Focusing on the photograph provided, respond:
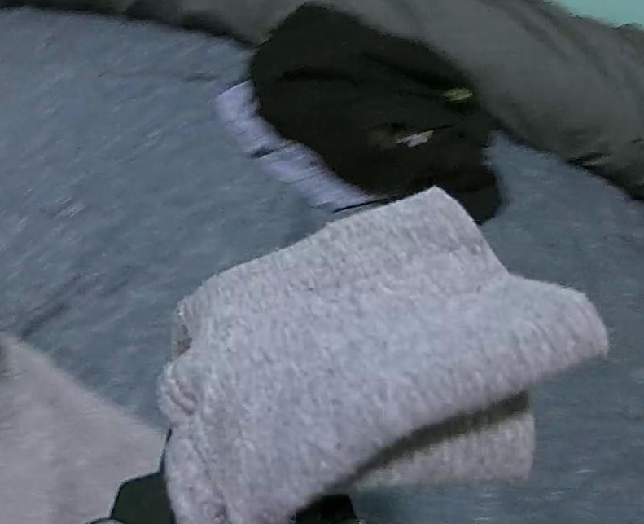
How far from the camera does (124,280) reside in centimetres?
37.5

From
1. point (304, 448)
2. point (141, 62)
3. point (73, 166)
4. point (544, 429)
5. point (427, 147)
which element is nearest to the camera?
point (304, 448)

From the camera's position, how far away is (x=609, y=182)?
0.691 metres

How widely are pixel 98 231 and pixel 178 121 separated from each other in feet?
0.636

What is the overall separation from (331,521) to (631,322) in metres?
0.551

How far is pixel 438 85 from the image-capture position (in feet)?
1.923

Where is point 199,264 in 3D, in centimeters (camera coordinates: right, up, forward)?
(-10.1, -0.2, 40.7)

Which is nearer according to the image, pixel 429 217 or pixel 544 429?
pixel 429 217

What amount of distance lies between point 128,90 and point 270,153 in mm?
211

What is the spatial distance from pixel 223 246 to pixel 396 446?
1.171 ft

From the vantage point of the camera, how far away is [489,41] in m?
0.669

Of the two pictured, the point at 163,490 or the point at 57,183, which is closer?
the point at 163,490

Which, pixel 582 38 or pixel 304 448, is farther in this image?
pixel 582 38

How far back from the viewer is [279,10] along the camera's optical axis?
66.7 centimetres

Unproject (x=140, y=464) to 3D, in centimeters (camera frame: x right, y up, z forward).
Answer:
(-10.4, -11.8, 26.0)

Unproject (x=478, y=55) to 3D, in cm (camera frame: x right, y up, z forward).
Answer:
(23.7, 30.0, 66.2)

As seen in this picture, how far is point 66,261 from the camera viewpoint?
371mm

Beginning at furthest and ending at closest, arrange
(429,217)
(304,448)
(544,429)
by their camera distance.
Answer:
(544,429) > (429,217) > (304,448)

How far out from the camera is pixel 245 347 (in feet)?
0.336

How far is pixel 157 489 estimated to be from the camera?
0.086 m

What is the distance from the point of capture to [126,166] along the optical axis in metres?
0.467

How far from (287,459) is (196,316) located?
45mm

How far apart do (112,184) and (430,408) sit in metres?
0.432
